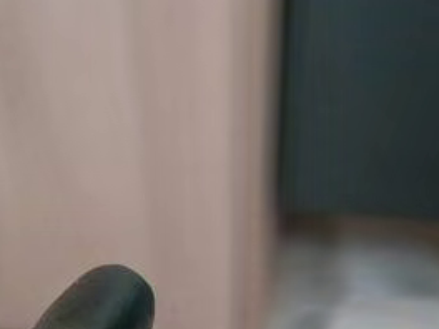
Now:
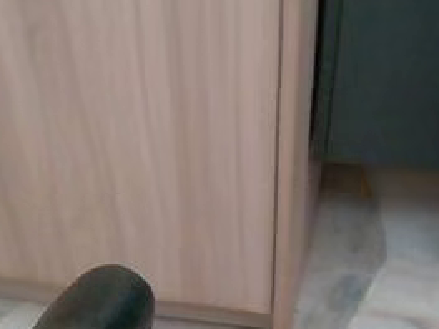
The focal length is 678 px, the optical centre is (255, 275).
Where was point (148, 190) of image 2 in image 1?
[122, 242]
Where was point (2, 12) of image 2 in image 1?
out of view
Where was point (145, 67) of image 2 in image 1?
[118, 131]
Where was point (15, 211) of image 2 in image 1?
out of view
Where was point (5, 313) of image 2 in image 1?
out of view
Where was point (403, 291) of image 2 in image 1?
[363, 327]
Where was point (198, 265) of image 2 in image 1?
[170, 310]
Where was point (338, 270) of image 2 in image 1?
[301, 308]
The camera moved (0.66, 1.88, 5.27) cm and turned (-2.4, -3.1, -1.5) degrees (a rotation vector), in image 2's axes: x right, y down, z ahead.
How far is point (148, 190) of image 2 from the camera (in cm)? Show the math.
Match in image 1: (122, 242)
Lens distortion: small
With the camera's turn undone = (122, 242) rotated by (2.4, 3.1, 1.5) degrees = (161, 211)
Shift in y = 211 - 190 = 21 px
Pixels from centre = 211 - 275 = -64 px
Depth = (focal length × move down - pixels from centre × move ahead) / shift = (678 × 1.88 - (-64) × 5.27) / 21 = (1274.64 - (-337.28)) / 21 = 1611.92 / 21 = 76.8 cm
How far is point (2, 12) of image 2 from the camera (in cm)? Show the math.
Match in image 1: out of view, so can't triangulate
Depth by eye ≈ 64.7 cm
